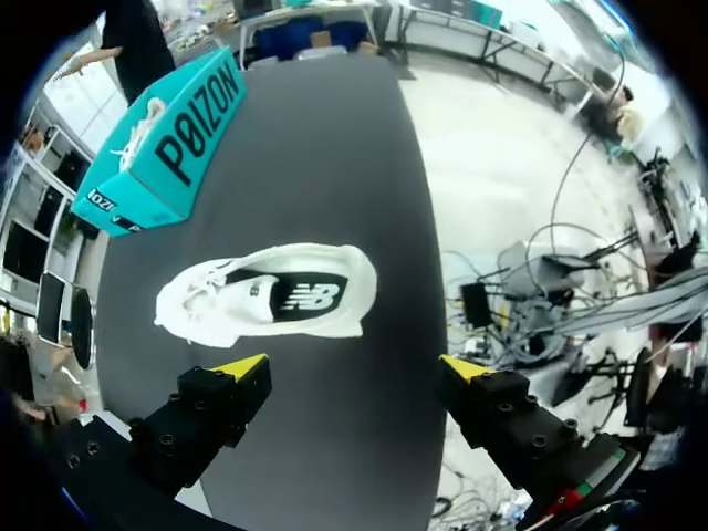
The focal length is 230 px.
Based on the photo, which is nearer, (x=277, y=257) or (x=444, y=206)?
(x=277, y=257)

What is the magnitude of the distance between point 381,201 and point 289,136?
0.219m

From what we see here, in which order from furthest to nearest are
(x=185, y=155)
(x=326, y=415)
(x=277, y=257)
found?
1. (x=185, y=155)
2. (x=326, y=415)
3. (x=277, y=257)

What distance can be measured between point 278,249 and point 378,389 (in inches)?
7.68

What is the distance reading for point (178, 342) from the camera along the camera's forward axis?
263 mm

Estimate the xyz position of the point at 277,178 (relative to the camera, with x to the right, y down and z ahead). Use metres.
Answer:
(-0.123, -0.147, 0.335)

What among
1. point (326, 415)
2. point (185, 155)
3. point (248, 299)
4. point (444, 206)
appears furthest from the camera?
point (444, 206)

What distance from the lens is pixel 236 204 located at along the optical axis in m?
0.323

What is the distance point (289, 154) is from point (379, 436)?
1.446 feet

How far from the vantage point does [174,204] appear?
0.911ft

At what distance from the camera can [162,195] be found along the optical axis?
0.245 meters

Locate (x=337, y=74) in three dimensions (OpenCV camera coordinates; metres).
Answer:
(-0.044, -0.499, 0.435)

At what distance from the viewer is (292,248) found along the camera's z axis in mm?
225

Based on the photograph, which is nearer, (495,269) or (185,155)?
(185,155)

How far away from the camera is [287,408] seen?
0.803ft

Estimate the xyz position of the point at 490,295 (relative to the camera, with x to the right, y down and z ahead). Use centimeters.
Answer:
(59.9, 10.8, 90.7)

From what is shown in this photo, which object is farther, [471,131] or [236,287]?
[471,131]

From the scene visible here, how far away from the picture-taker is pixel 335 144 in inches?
13.94

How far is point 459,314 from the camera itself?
35.81 inches

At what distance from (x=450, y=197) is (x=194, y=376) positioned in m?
1.362

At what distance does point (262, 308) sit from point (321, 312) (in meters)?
0.058

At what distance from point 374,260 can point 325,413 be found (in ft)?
0.660

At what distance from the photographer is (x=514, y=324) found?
85.4 centimetres
